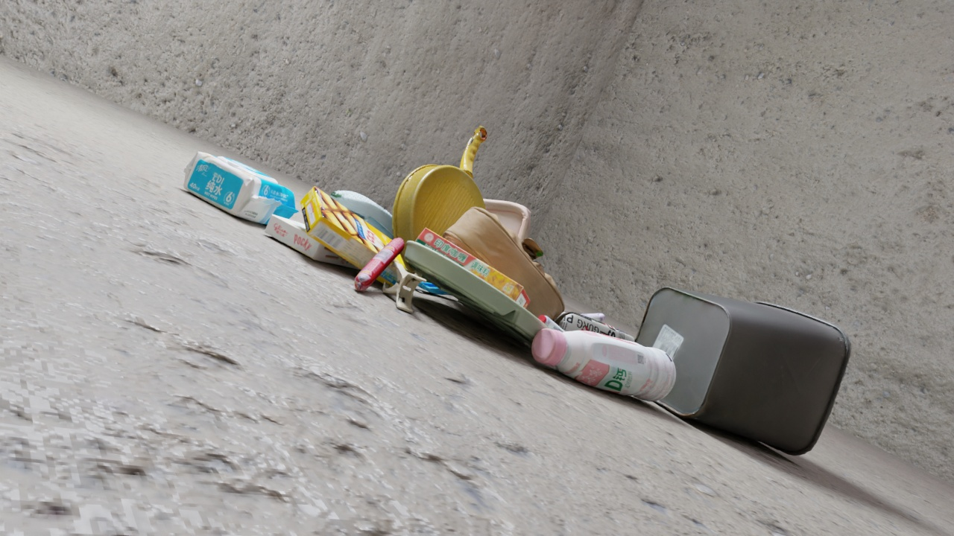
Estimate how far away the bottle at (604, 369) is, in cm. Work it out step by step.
Endpoints: (531, 344), (675, 381)
Physical size ≈ 17.8 cm
Size in the image = √((675 − 531)² + (381 − 344)²) = 149 px
Focal length ≈ 680 px
Distance from the camera = focal length × physical size / size in the image = 680 × 17.8 / 149 = 81.2 cm
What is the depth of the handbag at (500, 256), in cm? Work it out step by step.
Endpoints: (459, 217), (564, 309)
Physical size ≈ 20.5 cm
Size in the image = √((564 − 459)² + (309 − 217)²) = 140 px
Distance from the camera = focal length × physical size / size in the image = 680 × 20.5 / 140 = 99.6 cm
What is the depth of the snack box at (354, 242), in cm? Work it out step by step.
Endpoints: (300, 202), (395, 267)
Physical size ≈ 14.3 cm
Size in the image = √((395 − 300)² + (267 − 202)²) = 115 px
Distance from the camera = focal length × physical size / size in the image = 680 × 14.3 / 115 = 84.6 cm
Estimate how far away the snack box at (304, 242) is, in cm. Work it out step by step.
Endpoints: (268, 221), (353, 267)
Physical size ≈ 12.7 cm
Size in the image = √((353 − 268)² + (267 − 221)²) = 97 px
Distance from the camera = focal length × physical size / size in the image = 680 × 12.7 / 97 = 89.0 cm
